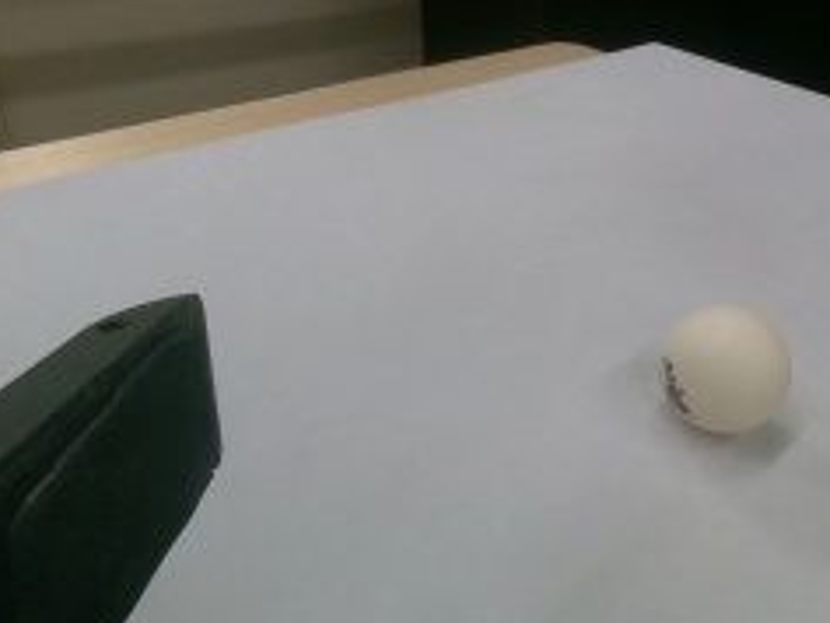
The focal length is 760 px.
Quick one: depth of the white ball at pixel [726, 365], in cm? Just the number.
22.3
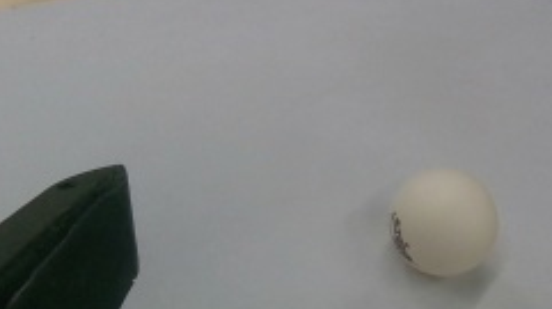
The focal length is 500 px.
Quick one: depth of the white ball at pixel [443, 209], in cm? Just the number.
17.3
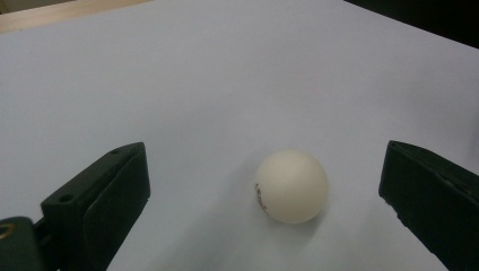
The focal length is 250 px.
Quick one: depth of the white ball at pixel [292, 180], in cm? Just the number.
12.2
